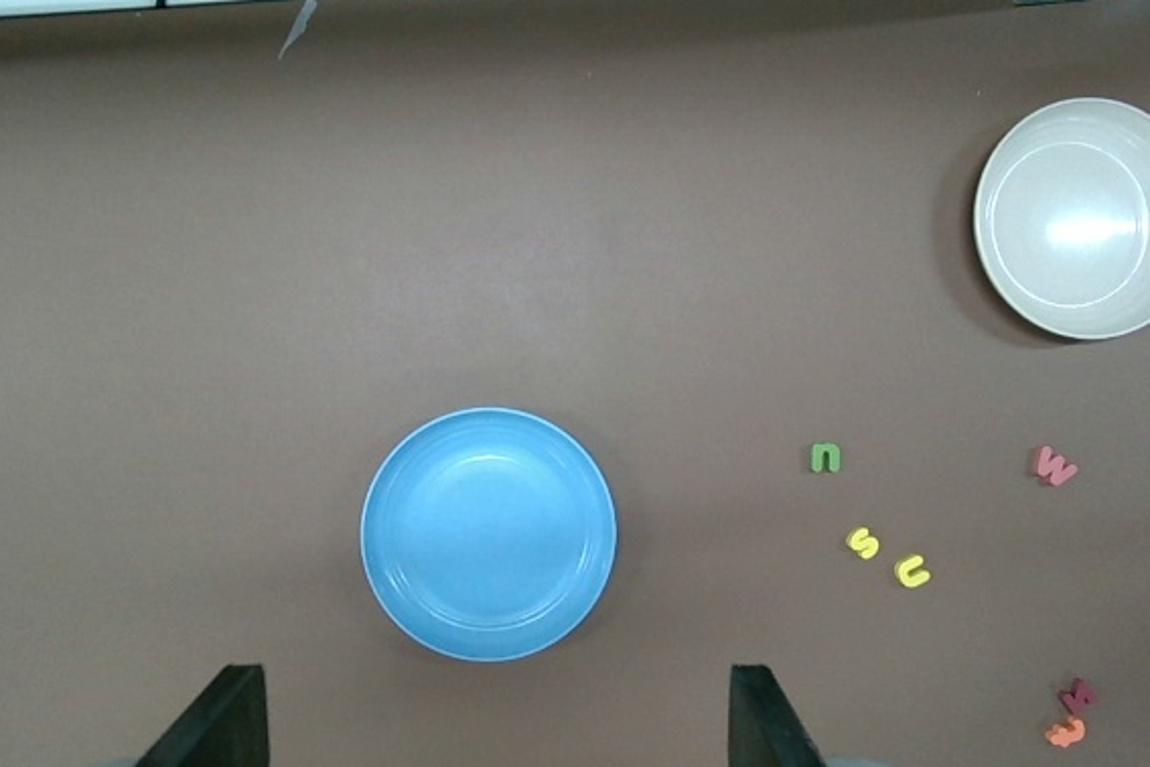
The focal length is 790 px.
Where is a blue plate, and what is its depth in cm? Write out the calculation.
Pixel: (487, 508)
Edges: (362, 534), (615, 534)
Size in the image = 615 - 362 = 253 px
True size ≈ 19.9 cm
Depth = focal length × true size / size in the image = 790 × 19.9 / 253 = 62.1 cm
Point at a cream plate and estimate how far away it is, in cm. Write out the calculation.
Pixel: (1086, 187)
Edges: (1083, 100), (1083, 337)
Size in the image = 337 - 100 = 237 px
True size ≈ 19.6 cm
Depth = focal length × true size / size in the image = 790 × 19.6 / 237 = 65.3 cm
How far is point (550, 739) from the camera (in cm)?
63.9
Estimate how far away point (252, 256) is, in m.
0.625
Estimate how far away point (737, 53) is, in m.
0.644
